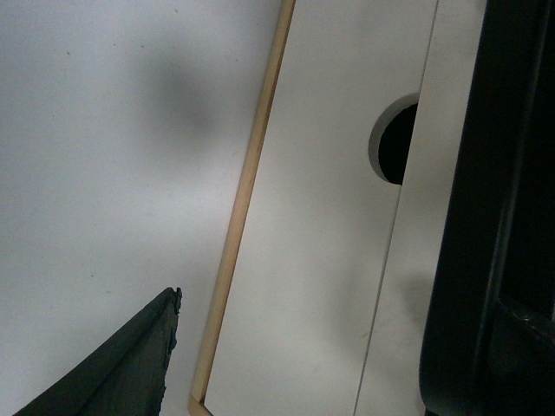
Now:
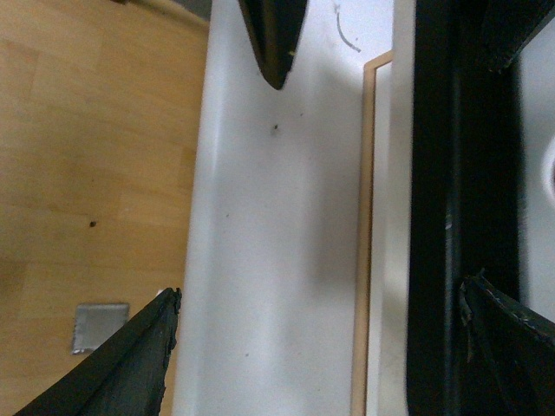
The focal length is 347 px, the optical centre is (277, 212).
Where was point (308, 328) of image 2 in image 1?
[133, 261]
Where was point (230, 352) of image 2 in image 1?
out of view
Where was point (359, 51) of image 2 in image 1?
out of view
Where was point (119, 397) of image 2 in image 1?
on the gripper
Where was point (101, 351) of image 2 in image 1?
on the gripper
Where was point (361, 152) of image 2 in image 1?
[272, 39]
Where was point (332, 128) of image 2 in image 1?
out of view
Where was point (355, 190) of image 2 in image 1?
[254, 90]
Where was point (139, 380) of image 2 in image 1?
on the gripper
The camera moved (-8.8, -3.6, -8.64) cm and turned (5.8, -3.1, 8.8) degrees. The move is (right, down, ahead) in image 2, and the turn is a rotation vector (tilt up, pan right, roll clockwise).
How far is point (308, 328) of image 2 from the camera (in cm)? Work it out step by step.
Match in image 1: (133, 261)
Lens distortion: small
Corrected for the turn = (133, 261) rotated by (-5.8, 3.1, -8.8) degrees = (163, 316)
Shift in x = 163 − 308 = -145 px
Pixels from centre = 163 − 277 = -114 px
Depth = (focal length × move right − pixels from centre × move ahead) / shift = (347 × (-8.8) − (-114) × (-8.64)) / (-145) = (-3053.6 − 984.96) / (-145) = -4038.56 / (-145) = 27.9 cm
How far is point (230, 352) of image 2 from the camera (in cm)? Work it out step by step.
Match in image 1: out of view, so can't triangulate
Depth by eye ≈ 23.5 cm
